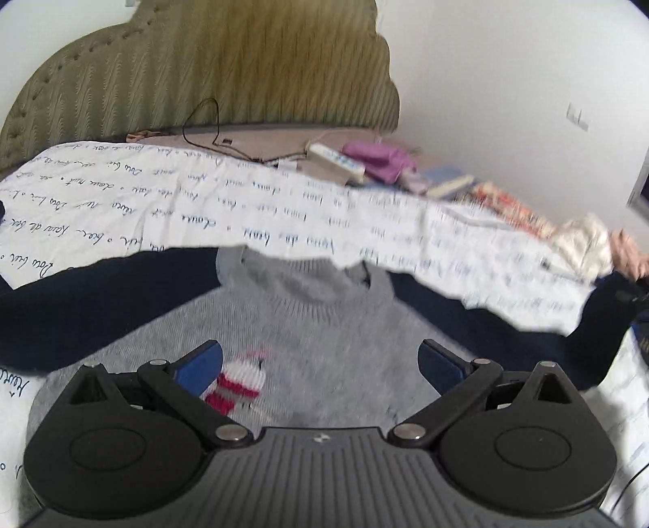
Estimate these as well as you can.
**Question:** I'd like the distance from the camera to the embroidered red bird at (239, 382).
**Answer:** ~20.9 centimeters

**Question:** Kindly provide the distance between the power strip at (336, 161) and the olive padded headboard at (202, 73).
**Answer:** ~52.2 centimeters

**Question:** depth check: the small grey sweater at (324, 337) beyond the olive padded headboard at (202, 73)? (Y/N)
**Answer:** N

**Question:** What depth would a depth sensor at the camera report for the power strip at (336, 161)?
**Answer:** ~80.2 centimeters

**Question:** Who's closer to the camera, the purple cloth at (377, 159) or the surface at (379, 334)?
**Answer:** The surface at (379, 334)

